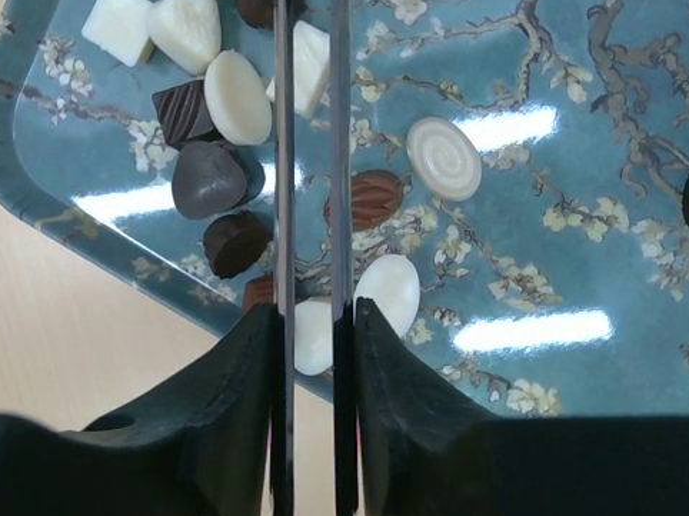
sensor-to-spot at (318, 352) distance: 24.6 cm
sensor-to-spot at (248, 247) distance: 24.4 cm
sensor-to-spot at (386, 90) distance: 24.0 cm
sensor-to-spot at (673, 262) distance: 24.2 cm
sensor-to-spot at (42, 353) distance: 28.4 cm
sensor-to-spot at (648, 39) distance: 22.7 cm
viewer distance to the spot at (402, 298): 23.9 cm
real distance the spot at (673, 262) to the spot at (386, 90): 14.3 cm
